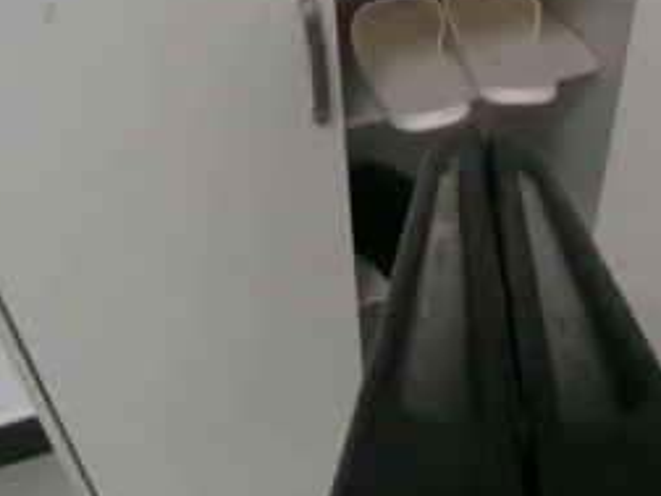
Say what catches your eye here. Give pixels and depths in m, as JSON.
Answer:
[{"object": "black slippers", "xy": [373, 221], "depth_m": 0.758}]

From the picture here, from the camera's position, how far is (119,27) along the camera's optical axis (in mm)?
429

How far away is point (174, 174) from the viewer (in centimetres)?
50.0

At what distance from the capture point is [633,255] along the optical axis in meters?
0.65

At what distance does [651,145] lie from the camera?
578 millimetres

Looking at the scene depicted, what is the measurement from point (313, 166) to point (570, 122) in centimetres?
25.1

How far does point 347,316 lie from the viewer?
2.078ft

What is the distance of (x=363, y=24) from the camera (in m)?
0.63

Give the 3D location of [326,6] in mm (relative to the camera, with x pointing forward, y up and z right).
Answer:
(457, 129, -2)

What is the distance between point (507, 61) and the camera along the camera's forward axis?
23.80 inches

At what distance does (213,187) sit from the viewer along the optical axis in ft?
1.69

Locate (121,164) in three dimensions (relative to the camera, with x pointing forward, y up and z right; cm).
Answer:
(48.5, 4.7, -11.3)
